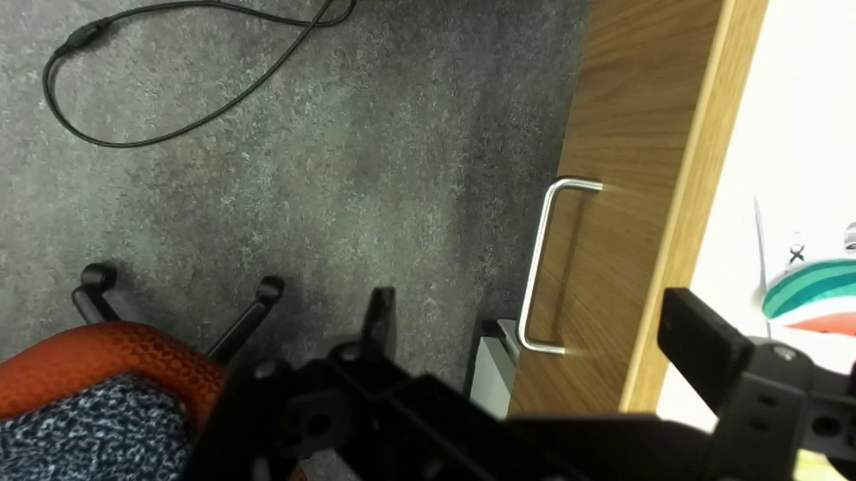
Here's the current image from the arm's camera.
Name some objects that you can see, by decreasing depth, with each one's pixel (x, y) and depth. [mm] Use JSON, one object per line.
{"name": "orange office chair", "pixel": [66, 363], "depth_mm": 569}
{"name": "wooden drawer", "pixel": [660, 83], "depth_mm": 232}

